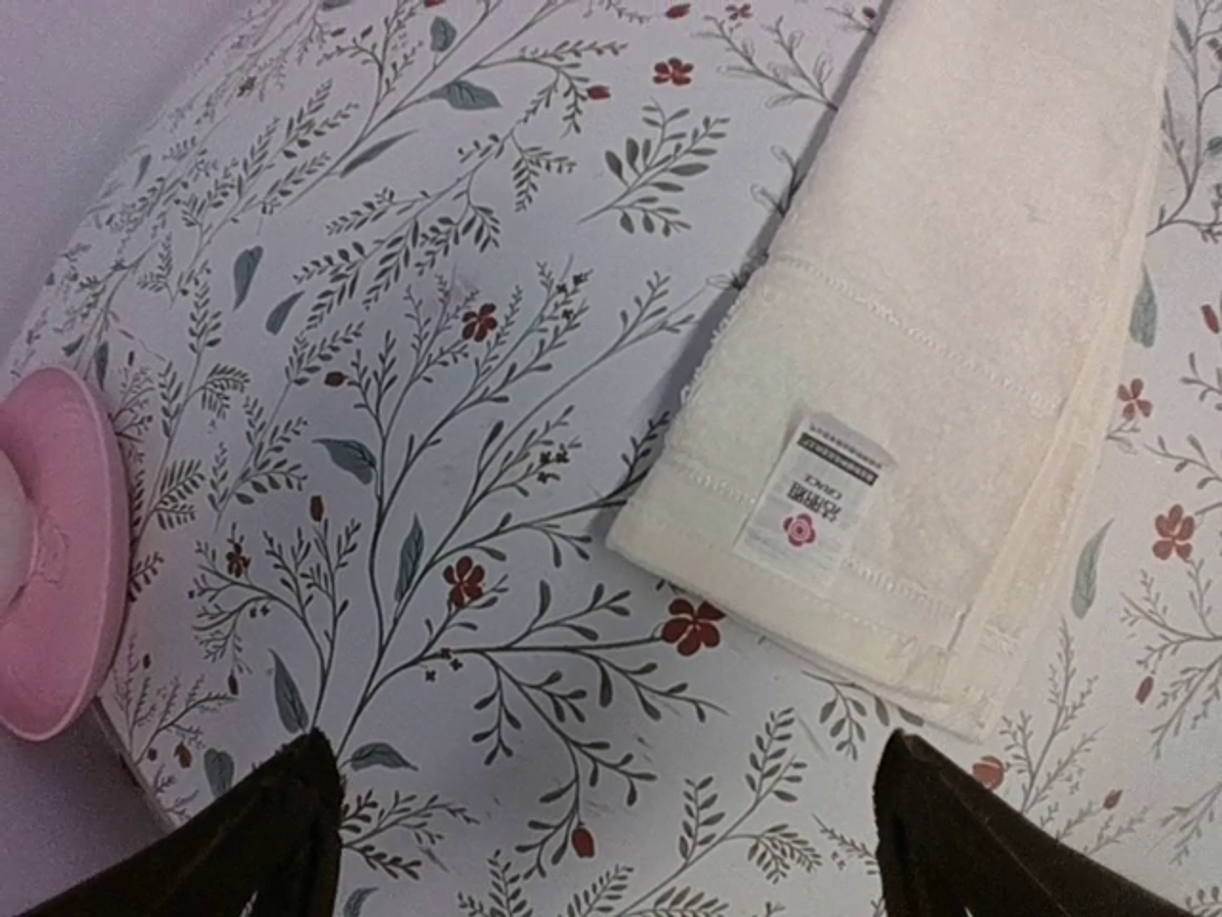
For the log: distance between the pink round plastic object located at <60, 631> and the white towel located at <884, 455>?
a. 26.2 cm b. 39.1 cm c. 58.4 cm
b
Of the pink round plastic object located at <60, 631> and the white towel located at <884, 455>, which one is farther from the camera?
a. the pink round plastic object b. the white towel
a
